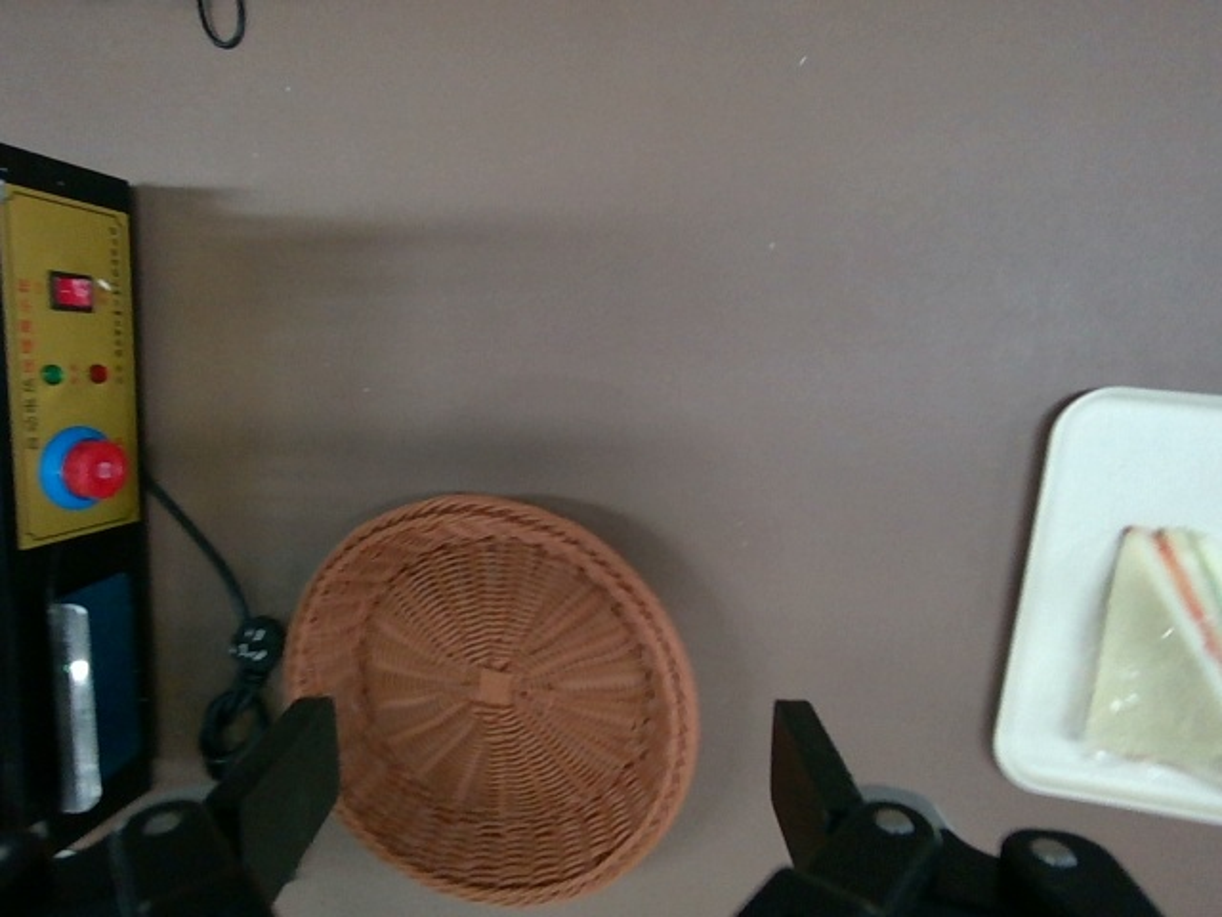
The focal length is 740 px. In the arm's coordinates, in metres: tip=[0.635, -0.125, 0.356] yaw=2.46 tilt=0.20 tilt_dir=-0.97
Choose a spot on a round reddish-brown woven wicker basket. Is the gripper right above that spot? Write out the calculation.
Round reddish-brown woven wicker basket: pixel (493, 692)
Spot straight below the gripper: (692, 487)
Gap right in the picture ~ -0.144 m
Gap up in the picture ~ -0.149 m
Picture right, in the arm's axes = (cos(yaw), sin(yaw)) = (cos(2.46), sin(2.46)) = (-0.777, 0.630)
Picture up, in the arm's axes = (-sin(yaw), cos(yaw)) = (-0.630, -0.777)
Move = gap right * picture right + gap up * picture up = -0.144 * (-0.777, 0.630) + (-0.149) * (-0.630, -0.777) = (0.206, 0.025) m
Goal = tip + move = (0.635, -0.125) + (0.206, 0.025) = (0.841, -0.100) m
Distance to move = sqrt(0.206**2 + 0.025**2) = 0.208 m
Lined up (within 0.02 m)? 0.208 >= 0.02, so no
